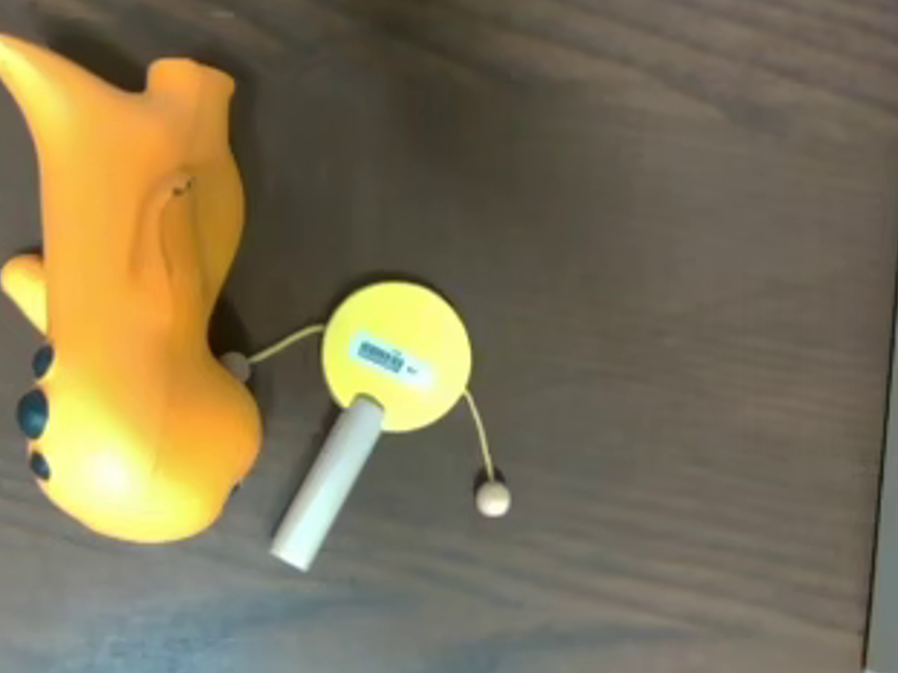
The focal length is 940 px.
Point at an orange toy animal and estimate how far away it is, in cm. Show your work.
Position in the image: (137, 414)
Edge pixels: (105, 82), (149, 542)
Apparent size = sqrt((149 - 105)^2 + (542 - 82)^2) = 462 px
Actual size ≈ 13.1 cm
Distance = focal length * actual size / apparent size = 940 * 13.1 / 462 = 26.7 cm
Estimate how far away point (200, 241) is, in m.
0.27
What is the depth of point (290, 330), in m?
0.32
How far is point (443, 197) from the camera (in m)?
0.33
